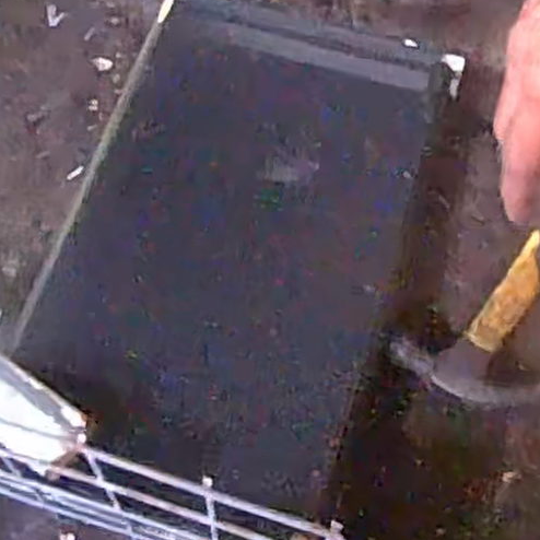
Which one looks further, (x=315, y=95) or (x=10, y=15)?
(x=10, y=15)

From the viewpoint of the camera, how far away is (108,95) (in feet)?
2.215

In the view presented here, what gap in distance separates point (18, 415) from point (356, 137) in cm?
31.5

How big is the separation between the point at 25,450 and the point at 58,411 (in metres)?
0.030

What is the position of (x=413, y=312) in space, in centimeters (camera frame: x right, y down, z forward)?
(10.0, 3.0, 57.8)

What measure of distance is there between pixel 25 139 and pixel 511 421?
426 mm

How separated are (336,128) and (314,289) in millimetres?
128

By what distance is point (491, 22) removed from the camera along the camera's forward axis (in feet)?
2.307

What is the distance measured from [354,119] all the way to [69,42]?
253 mm

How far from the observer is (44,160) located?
657mm

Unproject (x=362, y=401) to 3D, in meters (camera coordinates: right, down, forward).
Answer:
(0.062, 0.088, 0.552)

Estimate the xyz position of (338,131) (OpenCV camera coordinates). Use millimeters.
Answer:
(51, -102, 628)

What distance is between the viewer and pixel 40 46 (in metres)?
0.702

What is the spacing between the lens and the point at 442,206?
0.607 metres

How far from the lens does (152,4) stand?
0.703 m

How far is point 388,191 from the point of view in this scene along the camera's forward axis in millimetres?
612

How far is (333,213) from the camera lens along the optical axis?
1.990ft

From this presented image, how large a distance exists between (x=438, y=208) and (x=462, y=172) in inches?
1.33

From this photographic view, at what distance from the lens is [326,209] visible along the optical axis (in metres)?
0.608
